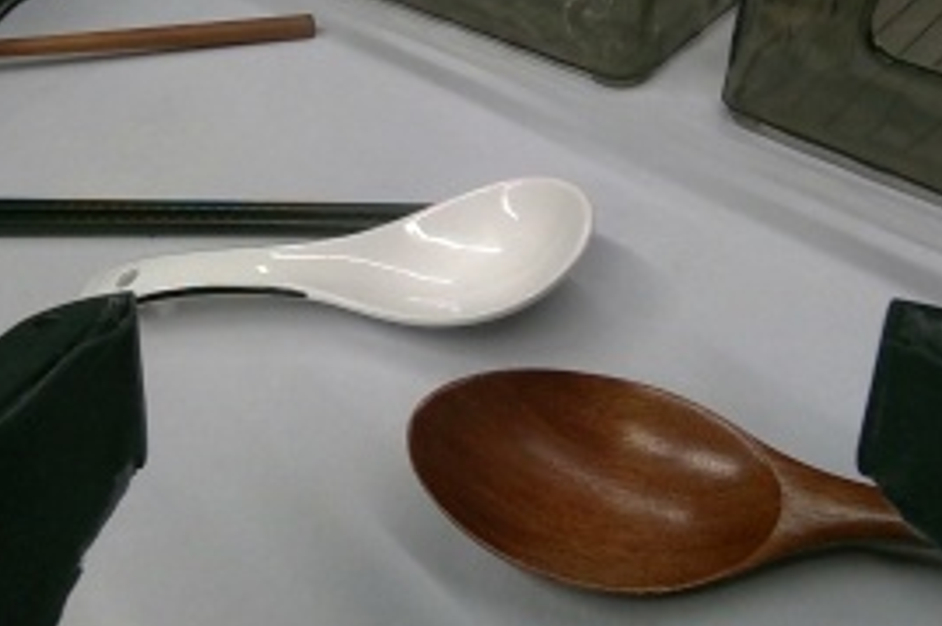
<question>If a horizontal line sweeps up the photo from its bottom edge, which would it touch first, the white spoon seen at column 383, row 253 or the wooden spoon seen at column 611, row 480?</question>
<answer>the wooden spoon</answer>
<question>A horizontal line sweeps down the photo from the top edge. Which of the wooden spoon seen at column 611, row 480 or the white spoon seen at column 383, row 253 does it touch first?</question>
<answer>the white spoon</answer>
<question>In the image, which direction should the wooden spoon seen at column 611, row 480 be nudged to increase its distance from the white spoon seen at column 383, row 253, left or right?</question>
<answer>right</answer>
<question>If a reach ended at the white spoon seen at column 383, row 253 instead of the wooden spoon seen at column 611, row 480, which way must the arm go to fix it, left or right?</question>
<answer>right</answer>
